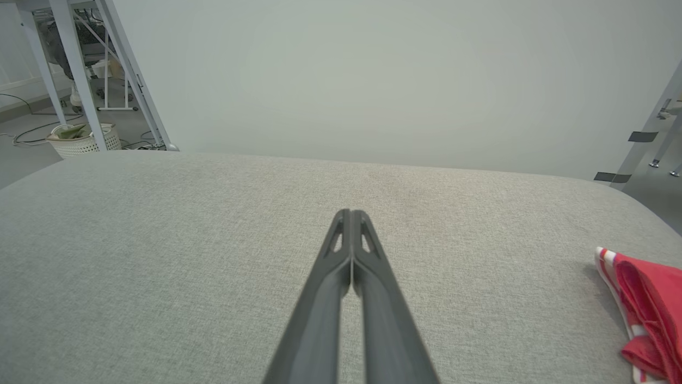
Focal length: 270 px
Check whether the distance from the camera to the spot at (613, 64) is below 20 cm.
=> no
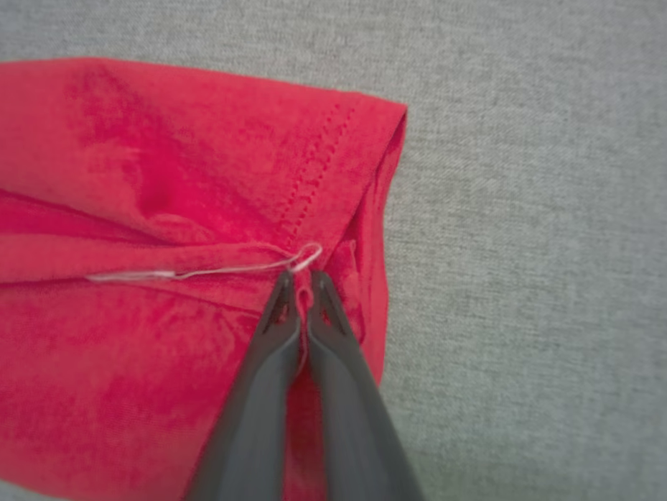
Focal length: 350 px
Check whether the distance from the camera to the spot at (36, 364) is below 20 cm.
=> yes
